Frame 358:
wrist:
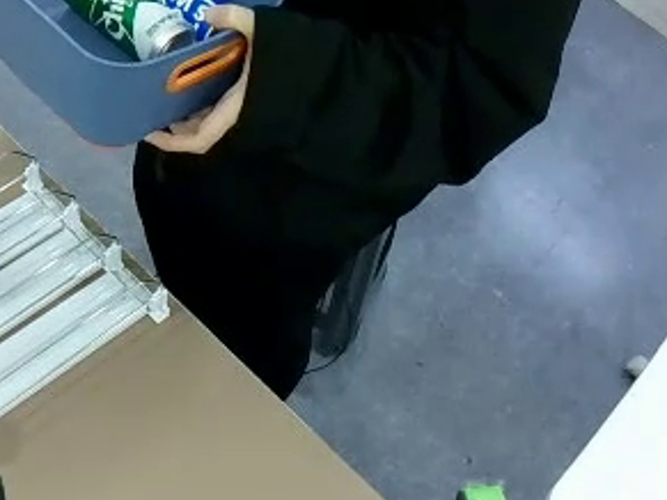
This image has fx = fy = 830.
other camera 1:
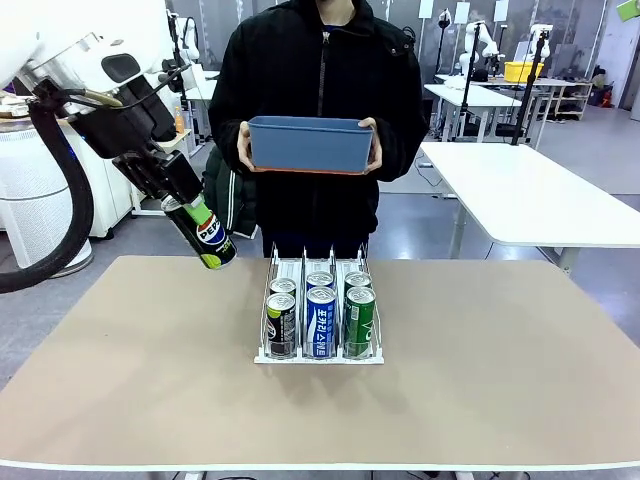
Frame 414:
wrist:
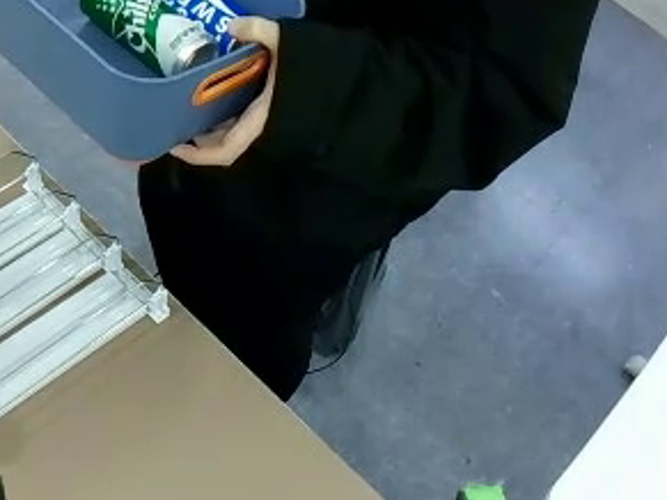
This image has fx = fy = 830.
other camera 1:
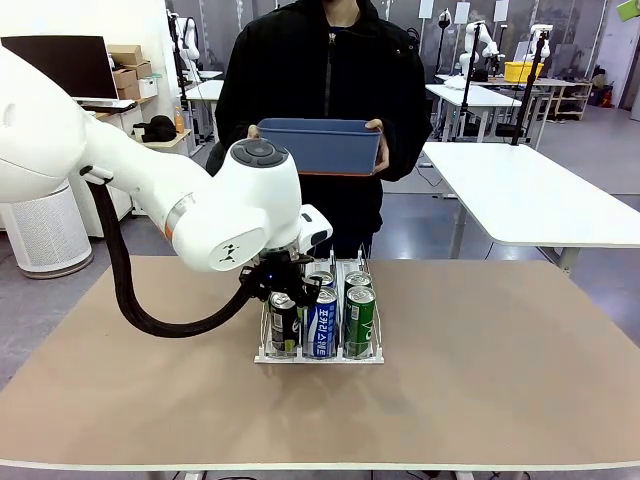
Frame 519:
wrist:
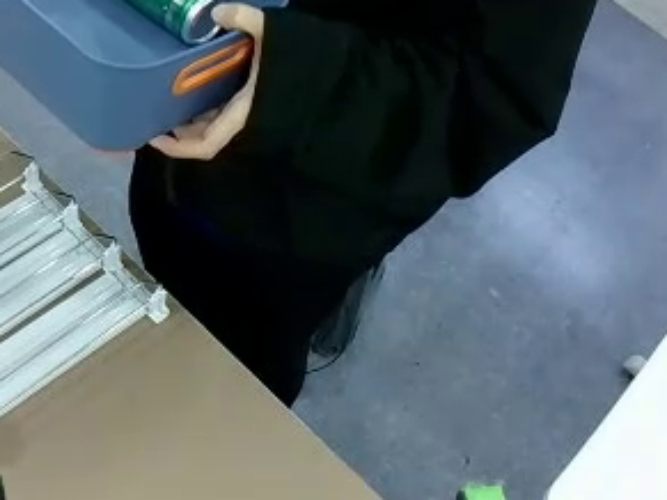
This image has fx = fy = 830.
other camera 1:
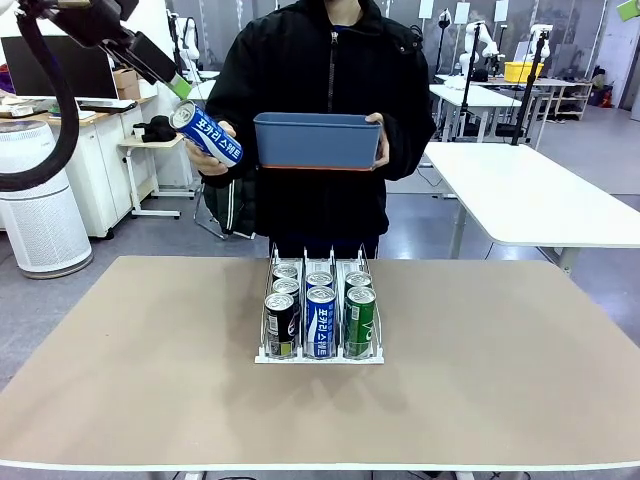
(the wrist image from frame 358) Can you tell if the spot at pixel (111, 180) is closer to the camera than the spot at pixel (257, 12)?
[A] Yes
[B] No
B
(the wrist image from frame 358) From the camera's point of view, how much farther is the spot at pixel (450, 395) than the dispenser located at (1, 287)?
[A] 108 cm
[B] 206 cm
A
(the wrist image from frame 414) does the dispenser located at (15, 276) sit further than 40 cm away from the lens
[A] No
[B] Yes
B
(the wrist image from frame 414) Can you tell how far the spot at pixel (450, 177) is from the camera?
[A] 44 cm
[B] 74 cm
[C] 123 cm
B
